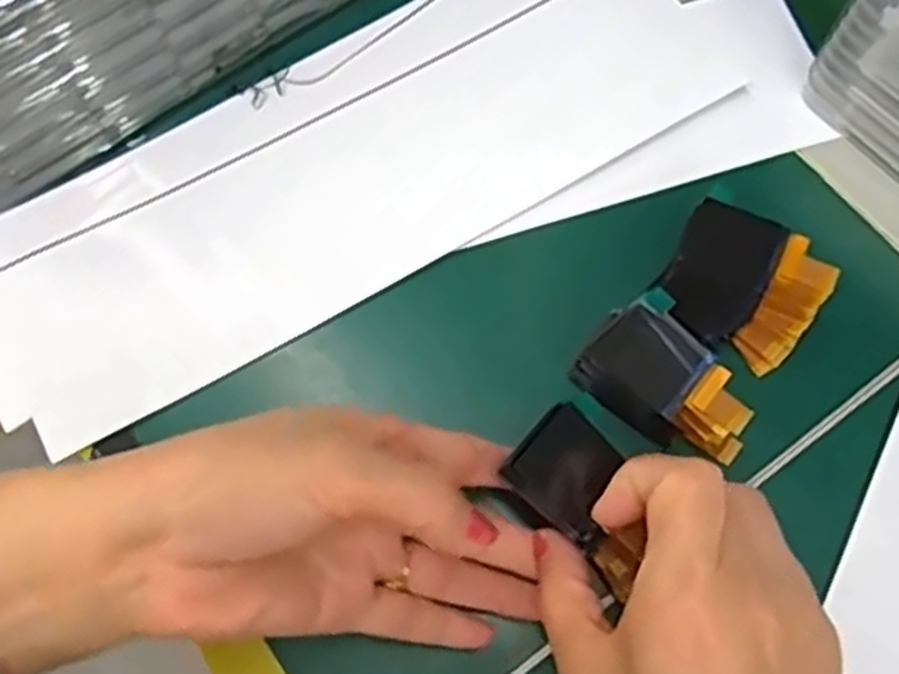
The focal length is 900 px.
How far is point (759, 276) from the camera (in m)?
0.309
